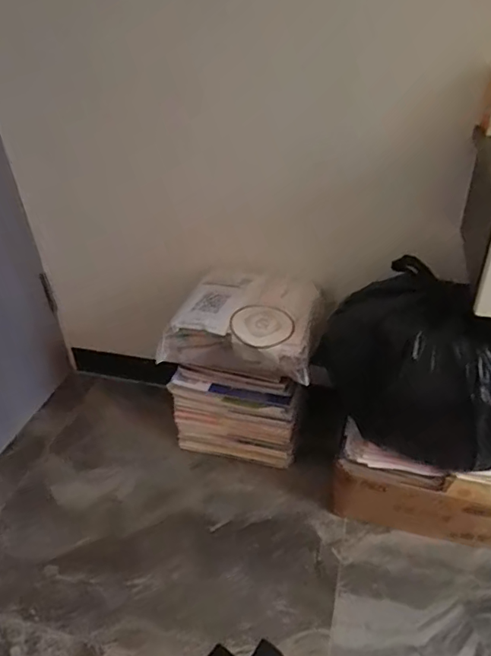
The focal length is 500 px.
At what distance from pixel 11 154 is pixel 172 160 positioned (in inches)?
6.21

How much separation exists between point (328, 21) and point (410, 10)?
0.171 m

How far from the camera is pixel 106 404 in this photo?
4.698 ft

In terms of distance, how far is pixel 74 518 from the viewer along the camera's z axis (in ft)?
3.784

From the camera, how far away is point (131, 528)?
1129mm

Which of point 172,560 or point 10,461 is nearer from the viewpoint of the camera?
point 172,560

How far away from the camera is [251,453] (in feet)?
4.084

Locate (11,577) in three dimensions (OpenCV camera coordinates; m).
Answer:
(-0.492, 0.524, 1.046)

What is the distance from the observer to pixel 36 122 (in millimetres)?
270

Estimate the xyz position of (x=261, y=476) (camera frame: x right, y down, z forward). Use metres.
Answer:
(0.040, 0.368, 1.234)

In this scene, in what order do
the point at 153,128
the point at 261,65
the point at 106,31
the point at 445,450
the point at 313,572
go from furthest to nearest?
the point at 313,572, the point at 445,450, the point at 261,65, the point at 153,128, the point at 106,31

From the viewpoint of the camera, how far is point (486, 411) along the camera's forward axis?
2.687 ft

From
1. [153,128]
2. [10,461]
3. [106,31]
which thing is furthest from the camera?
[10,461]

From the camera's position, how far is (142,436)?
133.9cm

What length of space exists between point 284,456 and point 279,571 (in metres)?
0.264

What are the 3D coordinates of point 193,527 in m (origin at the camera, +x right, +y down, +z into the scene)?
(-0.117, 0.446, 1.119)

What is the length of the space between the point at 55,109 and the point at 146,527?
1047 millimetres

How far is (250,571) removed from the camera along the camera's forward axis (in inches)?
40.72

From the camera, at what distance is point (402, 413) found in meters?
0.946

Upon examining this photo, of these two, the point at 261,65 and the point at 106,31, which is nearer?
the point at 106,31

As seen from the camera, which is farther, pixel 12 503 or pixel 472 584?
pixel 12 503

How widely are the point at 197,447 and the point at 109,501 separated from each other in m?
0.246

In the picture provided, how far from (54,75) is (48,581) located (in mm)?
1088
